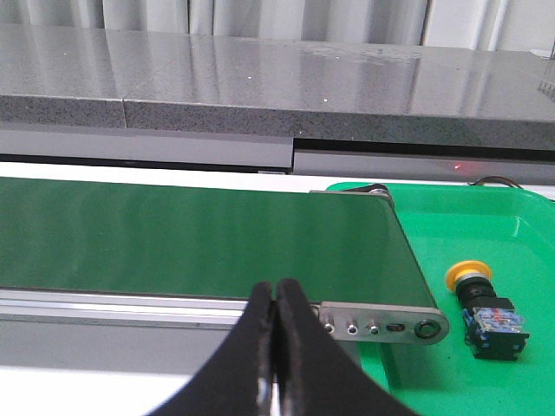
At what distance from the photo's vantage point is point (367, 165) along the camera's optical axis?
59.6 centimetres

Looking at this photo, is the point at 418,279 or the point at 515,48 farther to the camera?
the point at 515,48

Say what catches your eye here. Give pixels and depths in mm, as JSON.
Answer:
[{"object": "belt", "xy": [200, 238], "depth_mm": 328}, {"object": "green tray", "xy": [519, 235], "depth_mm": 477}, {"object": "button", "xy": [486, 308], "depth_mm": 325}]

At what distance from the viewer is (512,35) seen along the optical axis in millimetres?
1087

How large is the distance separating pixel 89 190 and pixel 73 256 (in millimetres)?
102

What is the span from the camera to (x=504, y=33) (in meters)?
1.087

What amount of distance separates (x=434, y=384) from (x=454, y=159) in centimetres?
36.7

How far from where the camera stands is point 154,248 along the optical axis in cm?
31.5

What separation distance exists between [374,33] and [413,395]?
1009 millimetres

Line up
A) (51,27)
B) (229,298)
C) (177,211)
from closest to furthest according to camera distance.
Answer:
(229,298) < (177,211) < (51,27)

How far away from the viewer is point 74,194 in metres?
0.381

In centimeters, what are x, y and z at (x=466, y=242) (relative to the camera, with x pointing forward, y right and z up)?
(46.1, 20.5, -4.7)

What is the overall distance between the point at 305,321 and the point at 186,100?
1.673ft

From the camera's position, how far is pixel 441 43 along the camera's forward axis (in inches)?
43.41

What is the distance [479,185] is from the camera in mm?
559

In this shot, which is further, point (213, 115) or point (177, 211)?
point (213, 115)

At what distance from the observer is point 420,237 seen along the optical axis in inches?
18.26

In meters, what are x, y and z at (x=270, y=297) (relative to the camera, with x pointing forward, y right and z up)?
(0.101, -0.001, -0.024)
